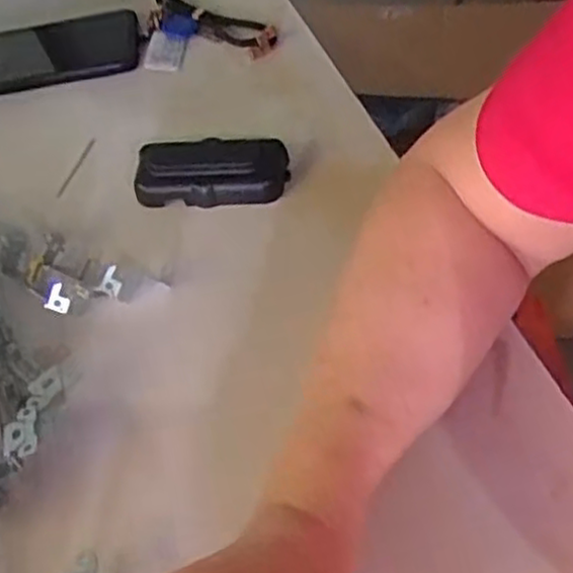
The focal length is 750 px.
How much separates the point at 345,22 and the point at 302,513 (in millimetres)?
1111

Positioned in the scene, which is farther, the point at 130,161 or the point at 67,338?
the point at 130,161

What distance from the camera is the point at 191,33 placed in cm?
64.7

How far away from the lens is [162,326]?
47.1cm

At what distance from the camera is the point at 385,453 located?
353 mm

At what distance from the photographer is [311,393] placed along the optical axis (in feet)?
1.18

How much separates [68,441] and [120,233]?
158mm

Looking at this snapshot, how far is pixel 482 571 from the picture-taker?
1.205 ft

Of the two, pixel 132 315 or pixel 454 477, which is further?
pixel 132 315

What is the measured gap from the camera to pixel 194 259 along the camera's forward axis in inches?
19.89

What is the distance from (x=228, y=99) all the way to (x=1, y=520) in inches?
14.03

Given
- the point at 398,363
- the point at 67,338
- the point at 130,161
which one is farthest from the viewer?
the point at 130,161

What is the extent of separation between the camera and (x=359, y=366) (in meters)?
0.36

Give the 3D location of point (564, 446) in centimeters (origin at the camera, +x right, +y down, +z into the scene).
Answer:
(14.5, 8.4, 39.1)

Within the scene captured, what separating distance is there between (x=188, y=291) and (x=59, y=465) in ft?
0.44

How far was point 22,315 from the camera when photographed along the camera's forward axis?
483 mm

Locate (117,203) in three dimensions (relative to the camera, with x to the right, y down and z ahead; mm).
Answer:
(-122, -60, 539)

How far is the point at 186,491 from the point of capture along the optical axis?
408 mm

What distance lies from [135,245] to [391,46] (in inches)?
36.82

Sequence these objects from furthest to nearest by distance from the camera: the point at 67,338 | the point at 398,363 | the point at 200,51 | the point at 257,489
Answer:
the point at 200,51 → the point at 67,338 → the point at 257,489 → the point at 398,363

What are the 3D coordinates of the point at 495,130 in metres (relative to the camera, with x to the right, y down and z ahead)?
(0.103, -0.077, 0.363)

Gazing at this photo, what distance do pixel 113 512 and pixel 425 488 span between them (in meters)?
0.17

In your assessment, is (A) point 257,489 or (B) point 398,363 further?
(A) point 257,489
